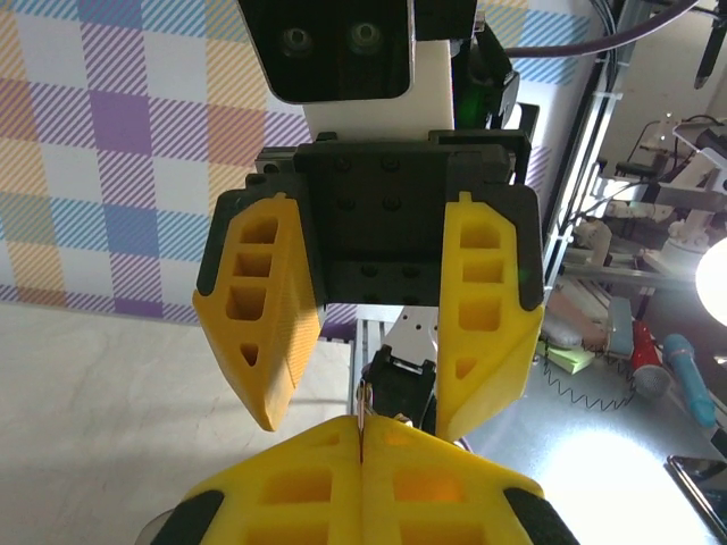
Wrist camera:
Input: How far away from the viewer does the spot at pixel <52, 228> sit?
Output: about 29.7 inches
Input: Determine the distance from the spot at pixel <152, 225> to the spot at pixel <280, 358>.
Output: about 28.2 inches
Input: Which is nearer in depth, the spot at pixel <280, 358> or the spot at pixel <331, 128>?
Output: the spot at pixel <280, 358>
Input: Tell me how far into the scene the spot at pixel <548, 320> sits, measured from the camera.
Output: about 31.1 inches
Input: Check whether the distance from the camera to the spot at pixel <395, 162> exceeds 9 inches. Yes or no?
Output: no
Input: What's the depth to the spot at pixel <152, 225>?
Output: about 29.4 inches
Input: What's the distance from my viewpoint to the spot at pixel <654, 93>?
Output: about 140.1 inches
